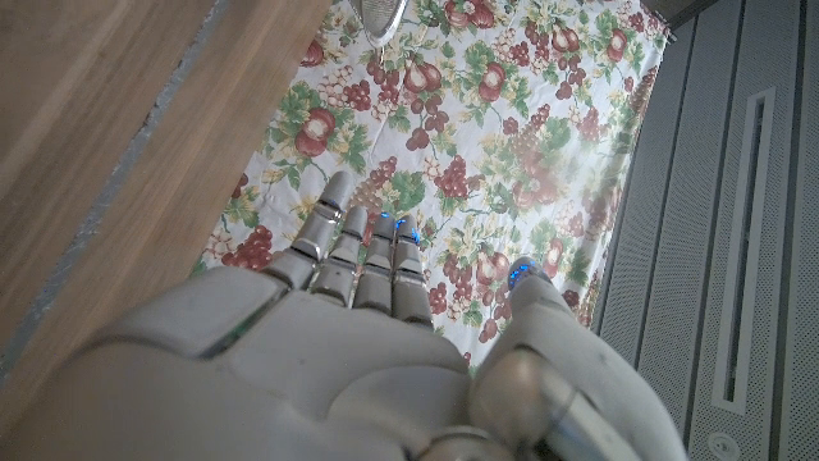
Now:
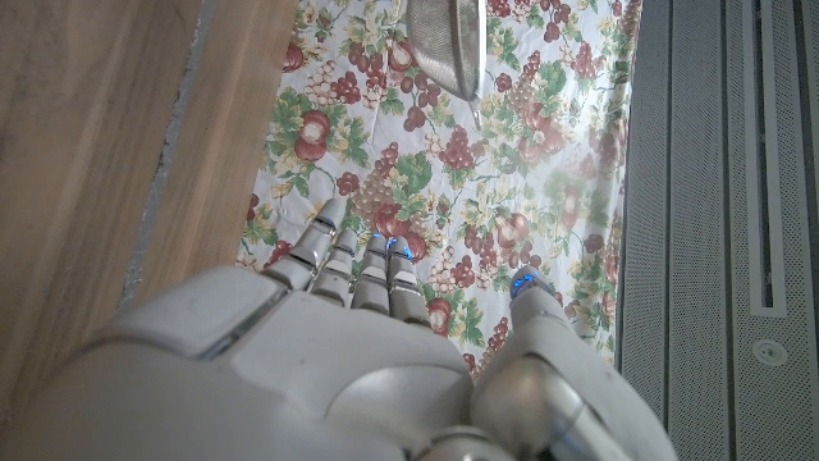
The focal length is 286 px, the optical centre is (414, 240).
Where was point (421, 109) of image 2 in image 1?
[426, 132]
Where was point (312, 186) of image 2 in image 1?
[304, 180]
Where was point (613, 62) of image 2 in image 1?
[617, 132]
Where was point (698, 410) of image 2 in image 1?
out of view
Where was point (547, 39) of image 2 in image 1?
[558, 96]
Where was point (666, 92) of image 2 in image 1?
[666, 172]
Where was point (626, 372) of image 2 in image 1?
hidden
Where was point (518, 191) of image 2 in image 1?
[505, 232]
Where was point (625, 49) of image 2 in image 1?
[630, 123]
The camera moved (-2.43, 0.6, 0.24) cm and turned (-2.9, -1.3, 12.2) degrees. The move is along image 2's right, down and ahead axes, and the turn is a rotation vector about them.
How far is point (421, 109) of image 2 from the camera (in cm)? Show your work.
Same point in image 1: (426, 132)
Lens distortion: small, but non-square pixels can throw off triangulation
Depth ≈ 59.5 cm
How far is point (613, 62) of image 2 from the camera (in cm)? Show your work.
Same point in image 1: (617, 132)
Lens distortion: small, but non-square pixels can throw off triangulation
Depth ≈ 73.3 cm
